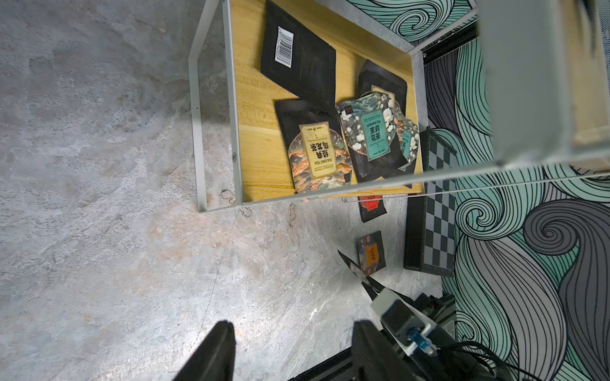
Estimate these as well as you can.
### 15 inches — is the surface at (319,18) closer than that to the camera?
yes

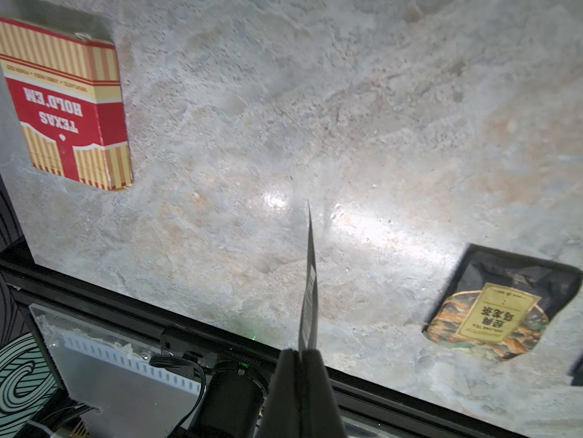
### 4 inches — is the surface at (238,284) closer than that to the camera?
no

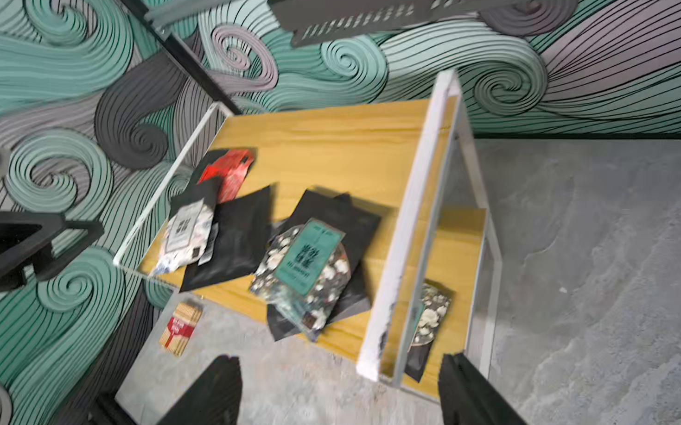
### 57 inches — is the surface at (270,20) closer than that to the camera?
yes

